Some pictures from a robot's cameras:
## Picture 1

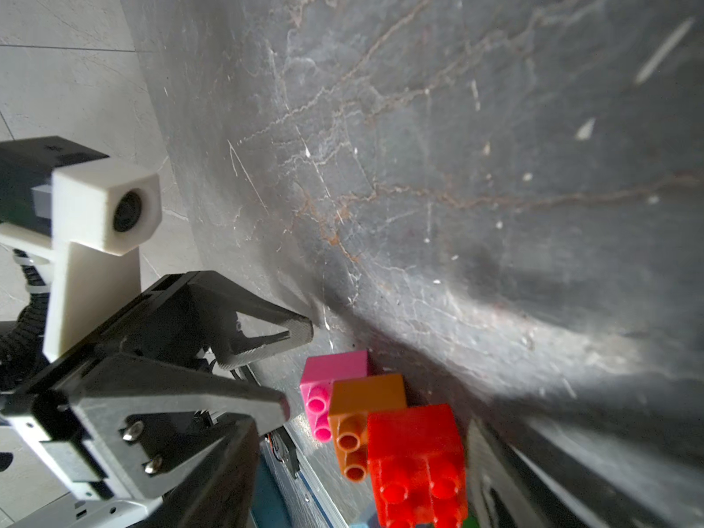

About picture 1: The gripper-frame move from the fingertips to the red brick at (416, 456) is 1.6cm to the right, 1.0cm down and 0.1cm back.
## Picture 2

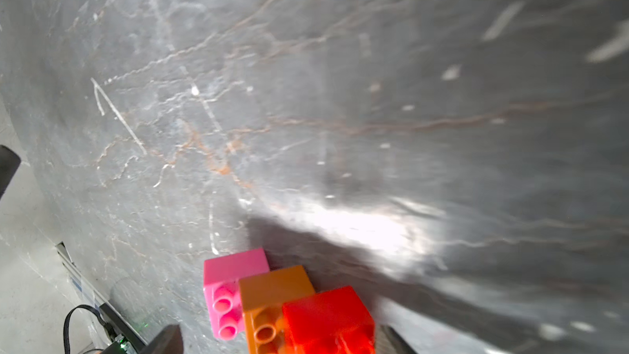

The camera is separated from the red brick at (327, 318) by 10.0cm.
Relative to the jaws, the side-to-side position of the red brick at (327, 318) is 1.7cm to the right.
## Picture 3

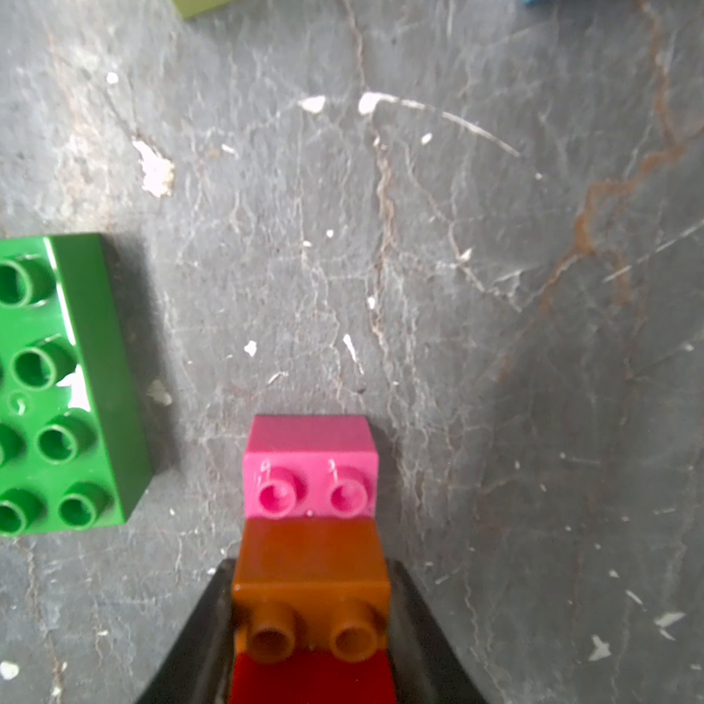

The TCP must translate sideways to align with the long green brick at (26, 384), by 6.0cm to the left.
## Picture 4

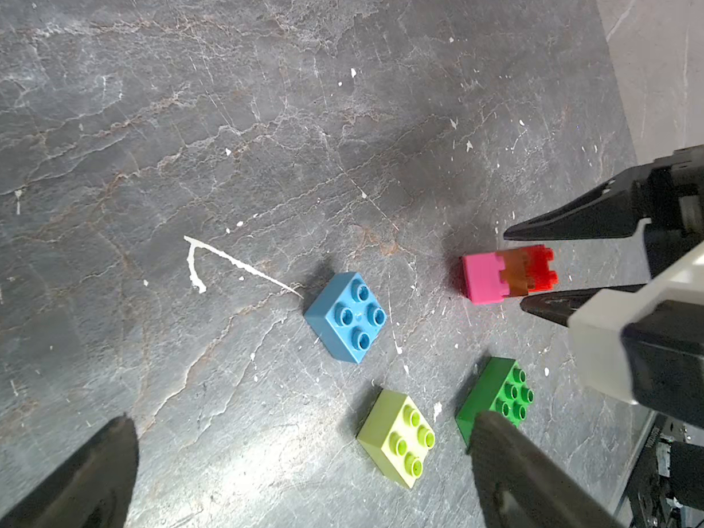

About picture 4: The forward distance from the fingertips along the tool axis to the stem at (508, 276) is 16.5cm.
